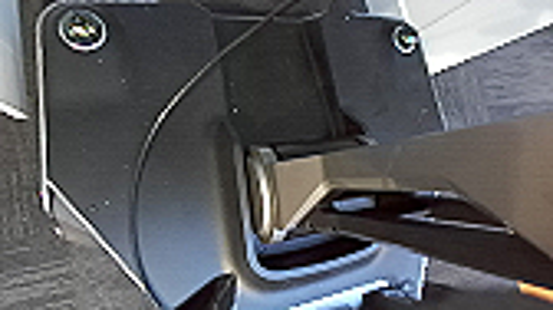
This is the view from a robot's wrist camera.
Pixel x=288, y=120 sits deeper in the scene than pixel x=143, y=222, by 13 cm.
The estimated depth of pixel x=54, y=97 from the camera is 36 cm.
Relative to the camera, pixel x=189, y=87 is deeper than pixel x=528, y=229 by 29 cm.
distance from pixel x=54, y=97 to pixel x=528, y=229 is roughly 46 cm
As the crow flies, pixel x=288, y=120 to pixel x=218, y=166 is 15 cm.
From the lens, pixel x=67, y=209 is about 35 cm away.
